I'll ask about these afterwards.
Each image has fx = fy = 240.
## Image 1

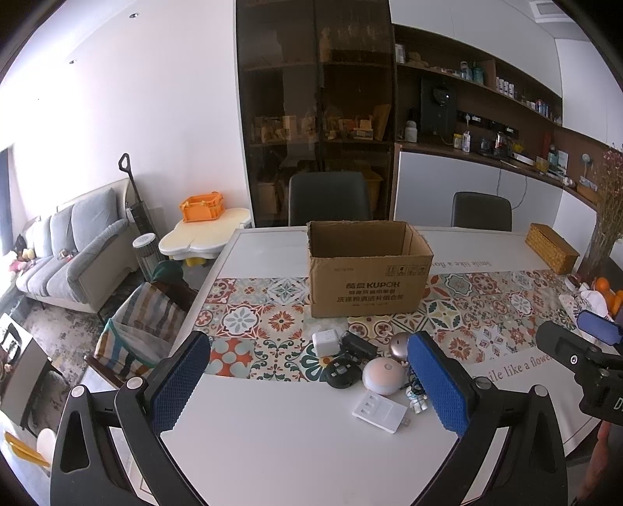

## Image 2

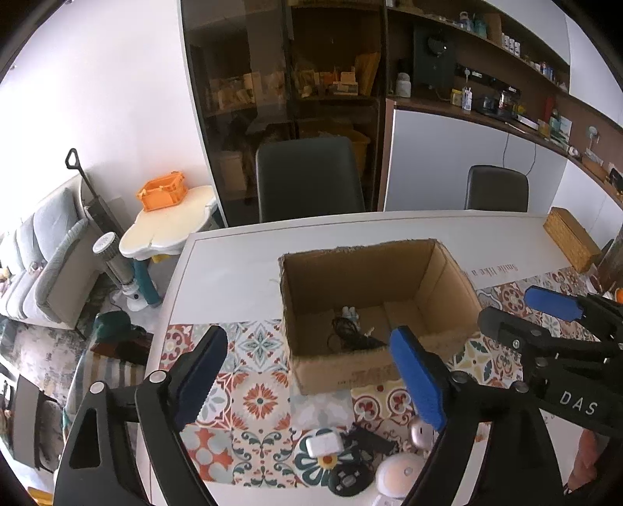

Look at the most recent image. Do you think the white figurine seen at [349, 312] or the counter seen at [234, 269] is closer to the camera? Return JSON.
{"result": "white figurine"}
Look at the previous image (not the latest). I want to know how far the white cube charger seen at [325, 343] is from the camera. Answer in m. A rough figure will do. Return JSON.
{"result_m": 0.39}
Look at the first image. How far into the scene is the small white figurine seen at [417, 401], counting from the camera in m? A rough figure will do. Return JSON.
{"result_m": 0.31}
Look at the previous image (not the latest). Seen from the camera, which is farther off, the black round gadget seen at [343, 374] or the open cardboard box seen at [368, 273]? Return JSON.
{"result": "open cardboard box"}
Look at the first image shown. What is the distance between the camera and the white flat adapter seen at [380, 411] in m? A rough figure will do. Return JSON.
{"result_m": 0.30}
